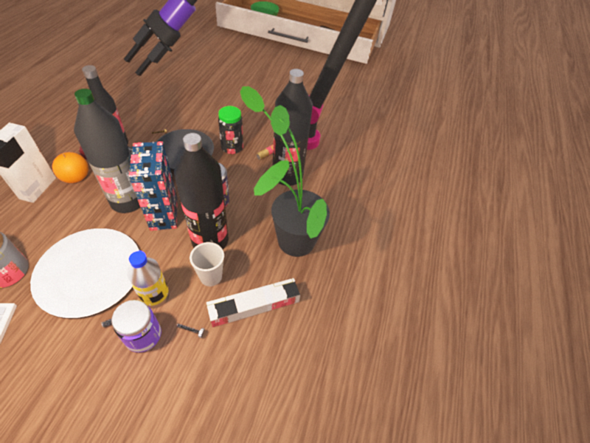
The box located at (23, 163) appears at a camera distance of 87.5 centimeters.
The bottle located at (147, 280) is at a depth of 70.9 centimeters.
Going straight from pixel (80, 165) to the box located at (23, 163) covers 11.6 centimeters.
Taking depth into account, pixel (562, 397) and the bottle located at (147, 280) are 84.1 centimeters apart.
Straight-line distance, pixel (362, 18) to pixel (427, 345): 71.3 centimeters.
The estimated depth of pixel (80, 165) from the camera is 94.6 centimeters.
